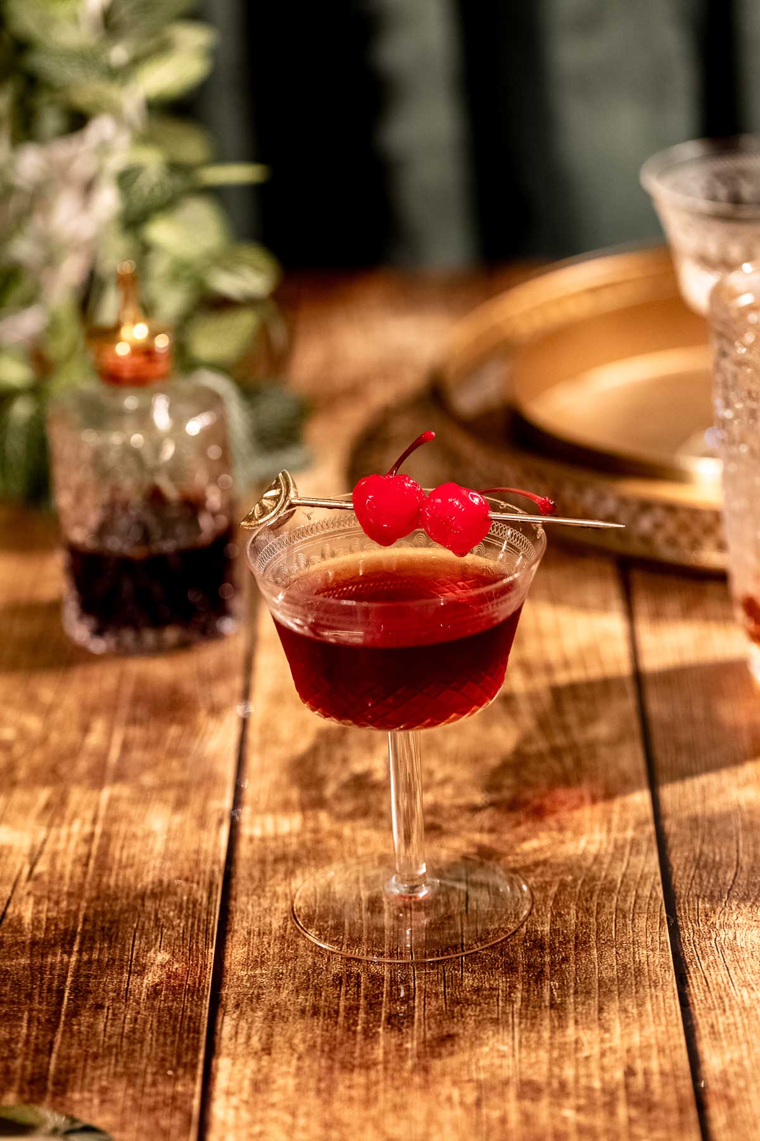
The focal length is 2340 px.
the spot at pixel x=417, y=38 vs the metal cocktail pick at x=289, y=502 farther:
The spot at pixel x=417, y=38.
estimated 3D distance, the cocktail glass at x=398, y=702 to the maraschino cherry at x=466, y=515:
5.9cm.
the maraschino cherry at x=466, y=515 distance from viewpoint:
69.6cm.
